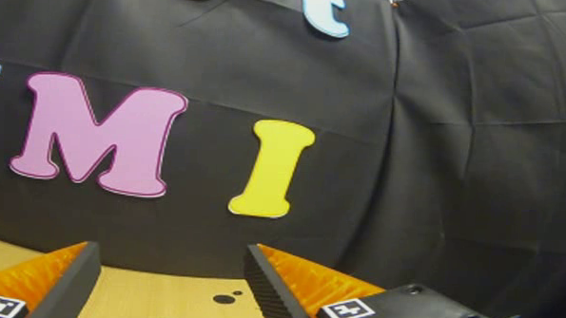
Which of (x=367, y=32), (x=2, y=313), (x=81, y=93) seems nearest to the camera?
(x=2, y=313)

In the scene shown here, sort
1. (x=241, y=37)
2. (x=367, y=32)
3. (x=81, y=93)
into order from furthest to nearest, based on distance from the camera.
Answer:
(x=367, y=32), (x=241, y=37), (x=81, y=93)

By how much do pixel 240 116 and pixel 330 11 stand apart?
479 mm

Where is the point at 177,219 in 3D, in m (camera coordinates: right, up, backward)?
(-0.242, -0.166, -0.637)

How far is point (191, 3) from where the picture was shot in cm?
56.3

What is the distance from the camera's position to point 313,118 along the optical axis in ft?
2.447

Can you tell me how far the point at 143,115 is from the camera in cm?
55.0

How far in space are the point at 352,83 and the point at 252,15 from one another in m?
0.348

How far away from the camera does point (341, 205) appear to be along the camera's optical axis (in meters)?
0.850

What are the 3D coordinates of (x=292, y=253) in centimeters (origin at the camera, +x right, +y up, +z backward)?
(4.8, -31.2, -81.1)

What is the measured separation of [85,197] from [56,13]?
50.7 cm

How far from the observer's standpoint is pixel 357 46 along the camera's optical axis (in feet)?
2.596

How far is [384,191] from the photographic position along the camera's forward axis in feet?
2.867

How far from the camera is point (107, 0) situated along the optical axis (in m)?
0.466

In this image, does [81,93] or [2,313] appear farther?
[81,93]

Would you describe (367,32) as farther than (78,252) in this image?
Yes

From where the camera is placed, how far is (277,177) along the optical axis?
72.7cm

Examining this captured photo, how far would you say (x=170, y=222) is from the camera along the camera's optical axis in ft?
2.072

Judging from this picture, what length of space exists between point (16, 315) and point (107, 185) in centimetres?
58.8

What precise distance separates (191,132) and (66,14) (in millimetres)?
438

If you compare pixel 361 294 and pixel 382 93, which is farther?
pixel 382 93

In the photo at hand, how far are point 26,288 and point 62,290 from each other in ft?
0.050

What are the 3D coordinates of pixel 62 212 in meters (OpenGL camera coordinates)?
(-0.490, -0.151, -0.507)
